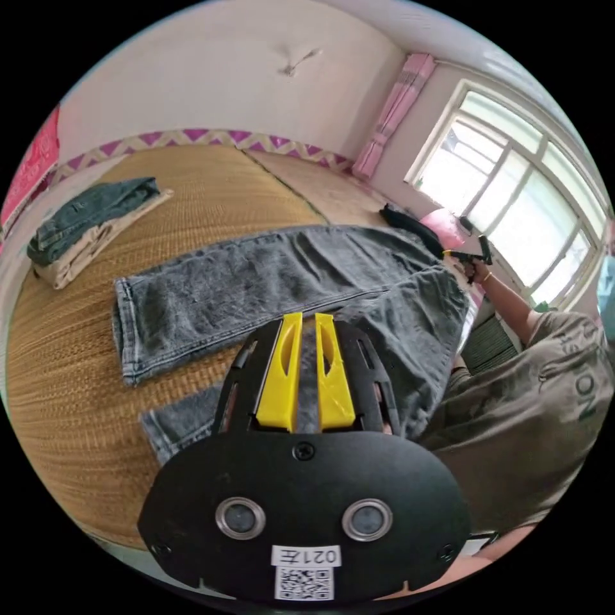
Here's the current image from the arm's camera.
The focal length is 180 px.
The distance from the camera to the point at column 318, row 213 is 0.706 metres.
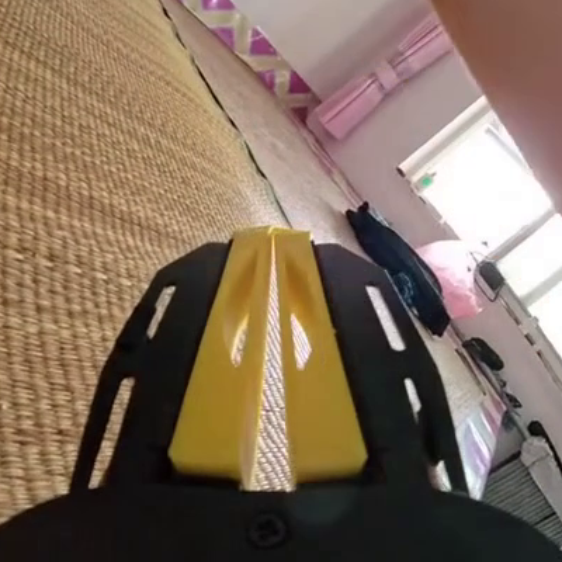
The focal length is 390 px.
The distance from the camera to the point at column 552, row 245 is 2.440 metres.
